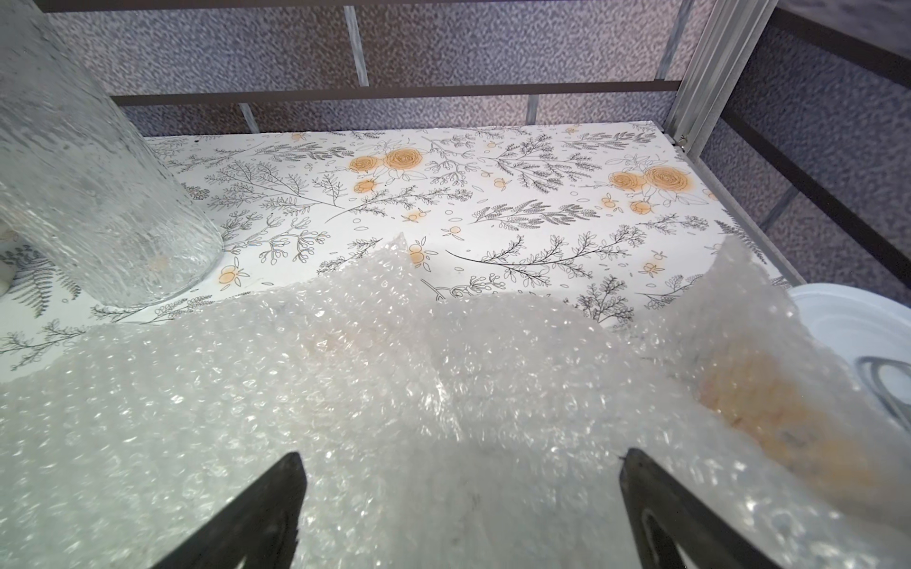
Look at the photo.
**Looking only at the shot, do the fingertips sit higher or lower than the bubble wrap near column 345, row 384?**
Lower.

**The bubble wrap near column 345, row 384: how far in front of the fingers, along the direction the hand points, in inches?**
Approximately 3.0in.

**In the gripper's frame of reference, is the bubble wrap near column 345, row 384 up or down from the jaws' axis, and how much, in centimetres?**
3.9cm down.

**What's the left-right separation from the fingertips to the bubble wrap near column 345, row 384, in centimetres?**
6.6cm left.

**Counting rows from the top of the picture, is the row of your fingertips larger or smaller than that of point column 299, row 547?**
Smaller.

